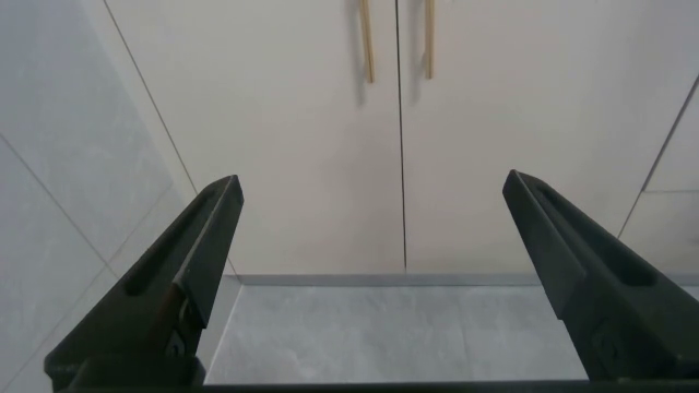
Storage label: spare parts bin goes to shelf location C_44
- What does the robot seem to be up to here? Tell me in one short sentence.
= It seems to be facing a closed cabinet, perhaps about to open it, though its gripper isn't holding anything yet.
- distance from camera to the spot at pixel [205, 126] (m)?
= 0.603
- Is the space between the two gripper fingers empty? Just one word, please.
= Yes
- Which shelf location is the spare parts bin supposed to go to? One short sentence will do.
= The spare parts bin should go to shelf location C_44.
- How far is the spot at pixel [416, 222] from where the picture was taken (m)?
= 0.710
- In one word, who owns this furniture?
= Unknown
